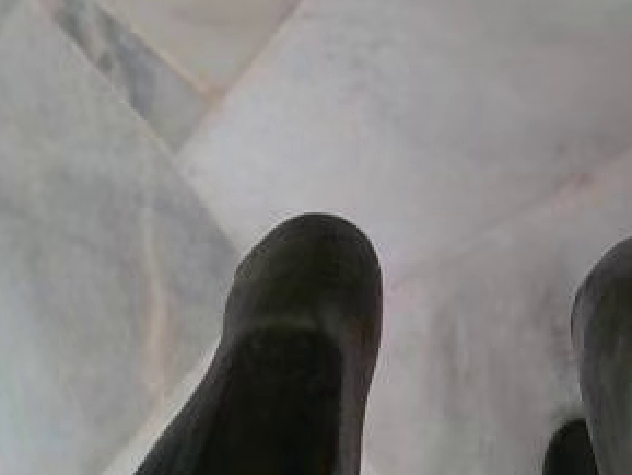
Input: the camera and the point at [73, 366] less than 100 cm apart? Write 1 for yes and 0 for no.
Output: 1
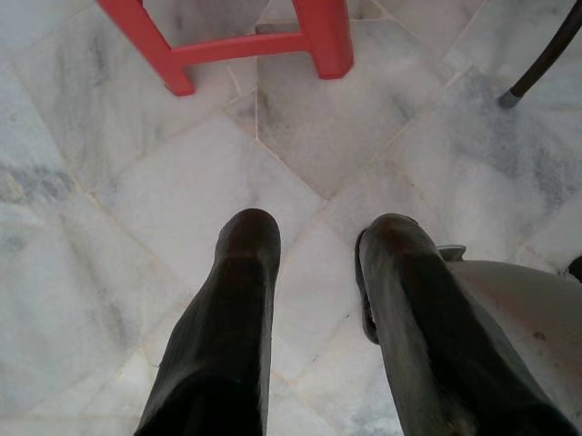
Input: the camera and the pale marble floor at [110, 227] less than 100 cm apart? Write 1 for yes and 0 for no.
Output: 1
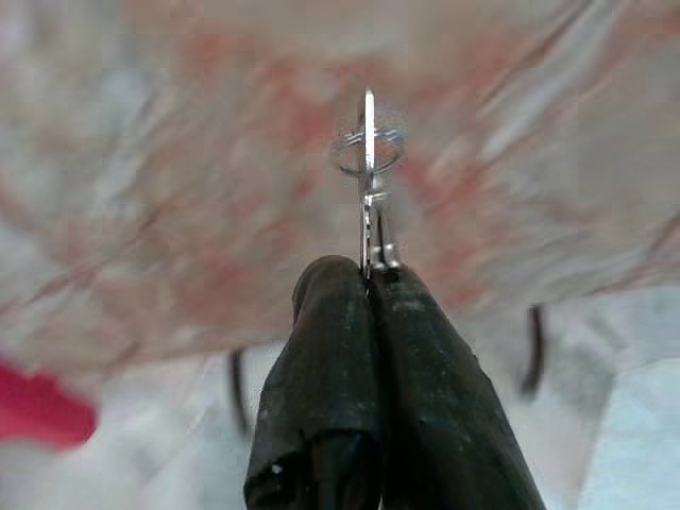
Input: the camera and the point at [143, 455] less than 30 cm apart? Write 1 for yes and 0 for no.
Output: 0
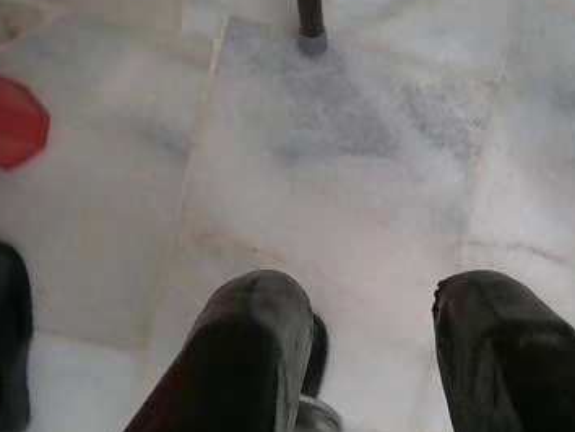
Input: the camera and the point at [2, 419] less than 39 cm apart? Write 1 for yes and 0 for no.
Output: 0
